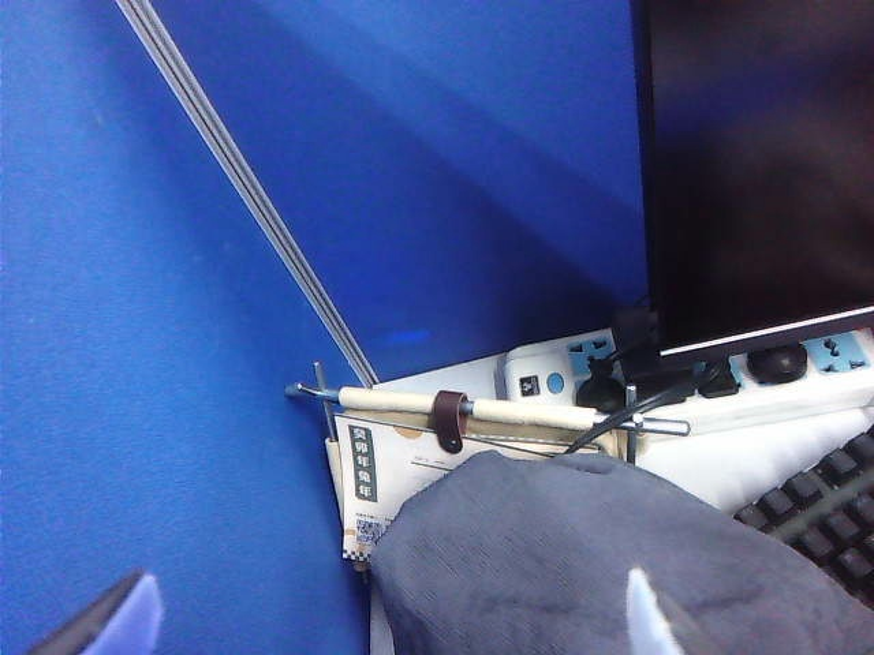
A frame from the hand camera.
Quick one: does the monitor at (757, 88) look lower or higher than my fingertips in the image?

higher

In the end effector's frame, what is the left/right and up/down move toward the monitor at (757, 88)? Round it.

right 0.12 m, then up 0.05 m

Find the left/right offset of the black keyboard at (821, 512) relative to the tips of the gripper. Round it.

right 0.23 m

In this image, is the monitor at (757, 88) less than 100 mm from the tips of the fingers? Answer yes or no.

no

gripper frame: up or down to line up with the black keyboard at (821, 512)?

down

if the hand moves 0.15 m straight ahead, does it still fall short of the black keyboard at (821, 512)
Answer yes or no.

yes

